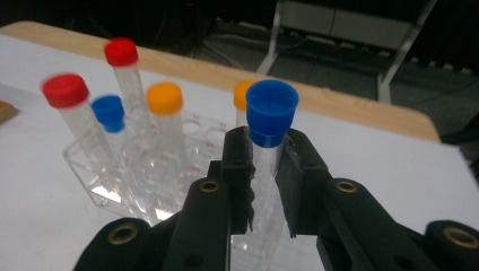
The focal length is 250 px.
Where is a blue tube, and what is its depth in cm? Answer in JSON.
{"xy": [270, 121], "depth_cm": 6.4}
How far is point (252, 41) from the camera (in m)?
1.906
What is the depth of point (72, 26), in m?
1.350
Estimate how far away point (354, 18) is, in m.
1.406
